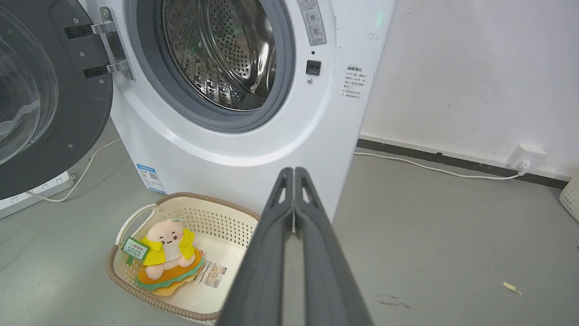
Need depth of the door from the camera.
approx. 39.0cm

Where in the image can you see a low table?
No low table in view, so I can't say.

